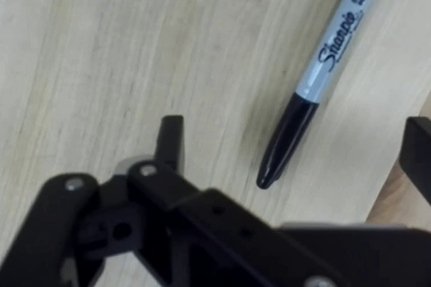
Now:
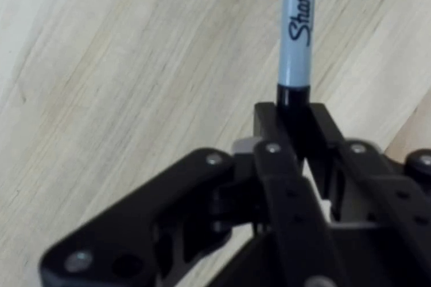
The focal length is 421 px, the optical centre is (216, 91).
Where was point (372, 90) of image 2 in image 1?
[388, 57]
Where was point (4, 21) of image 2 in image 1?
out of view
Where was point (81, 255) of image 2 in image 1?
on the gripper
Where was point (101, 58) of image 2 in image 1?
[52, 94]
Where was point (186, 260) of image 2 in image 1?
on the gripper
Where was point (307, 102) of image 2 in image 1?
moved
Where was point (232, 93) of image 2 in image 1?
[221, 98]
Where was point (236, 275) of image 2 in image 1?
on the gripper
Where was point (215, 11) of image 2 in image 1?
[176, 5]
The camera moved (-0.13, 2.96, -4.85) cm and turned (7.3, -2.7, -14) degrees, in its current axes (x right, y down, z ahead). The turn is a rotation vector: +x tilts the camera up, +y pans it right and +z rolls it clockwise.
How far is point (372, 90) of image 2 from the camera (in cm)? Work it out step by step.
In image 1: (388, 57)
Lens distortion: small
With the camera's turn undone = (388, 57) rotated by (-7.3, 2.7, 14) degrees = (409, 156)
Parallax in y = 156 - 90 = 66 px
Pixels from centre = 156 - 91 = 65 px
Depth = (focal length × move down - pixels from centre × move ahead) / parallax = (421 × 2.96 - 65 × (-4.85)) / 66 = (1246.16 - (-315.25)) / 66 = 1561.41 / 66 = 23.7 cm
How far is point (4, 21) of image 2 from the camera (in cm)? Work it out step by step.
In image 1: out of view, so can't triangulate
Depth ≈ 26.3 cm
